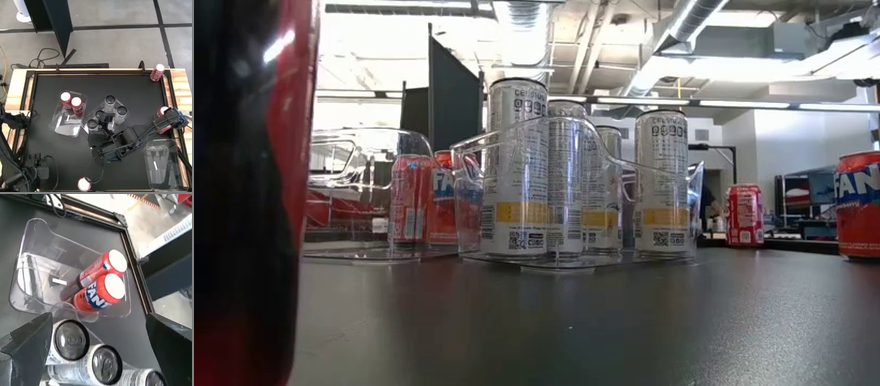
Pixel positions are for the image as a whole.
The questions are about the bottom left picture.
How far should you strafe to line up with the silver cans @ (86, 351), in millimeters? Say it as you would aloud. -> left by seven millimetres
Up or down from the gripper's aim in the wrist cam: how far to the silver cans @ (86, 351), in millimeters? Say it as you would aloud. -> down by one hundred two millimetres
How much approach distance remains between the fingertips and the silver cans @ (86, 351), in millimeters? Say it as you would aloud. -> ninety-three millimetres
